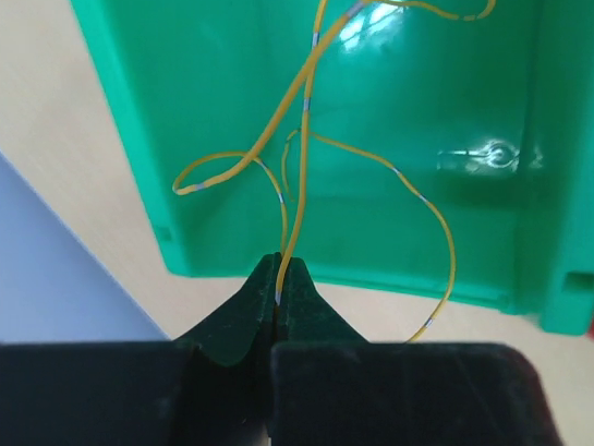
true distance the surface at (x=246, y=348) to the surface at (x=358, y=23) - 0.123 m
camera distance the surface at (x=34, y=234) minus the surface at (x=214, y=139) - 0.170 m
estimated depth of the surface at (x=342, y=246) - 0.171 m
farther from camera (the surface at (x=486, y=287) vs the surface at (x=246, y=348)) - The surface at (x=486, y=287)
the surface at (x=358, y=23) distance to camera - 0.149 m
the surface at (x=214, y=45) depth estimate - 0.138 m
